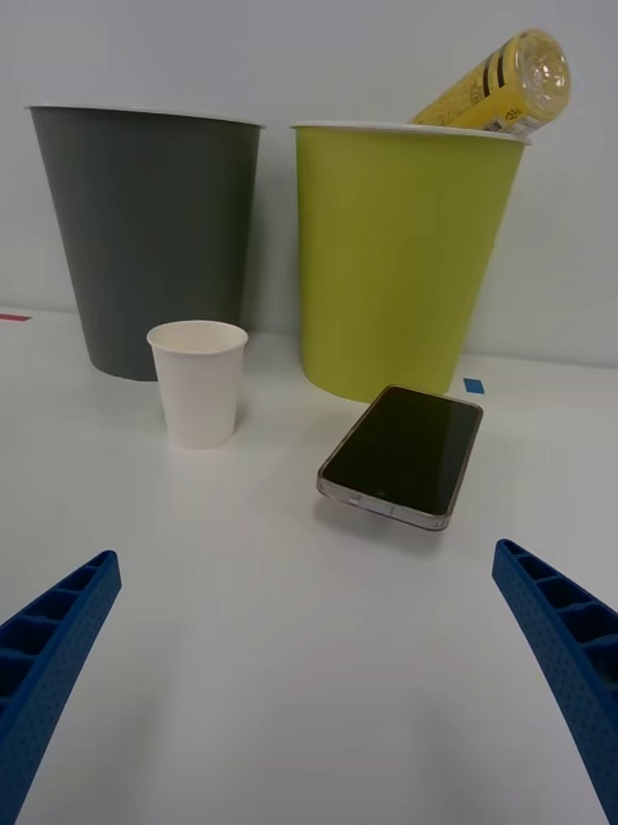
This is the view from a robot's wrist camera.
Going straight to the bottle at pixel (528,81) from the black smartphone, does the wrist move toward the image's left or right side?
Right.

To decrease the gap between the black smartphone and the bottle at pixel (528,81) by moving only the black smartphone, do I sweep it left or right in the image?
Right.

If each half of the frame held a separate inventory, which half's inventory, right or left, would contain the gray bin at pixel (142,222)?
Left.

If you index the photo as a matrix with rows counted from the top, does the bottle at pixel (528,81) sit in a later row than the black smartphone?
No.

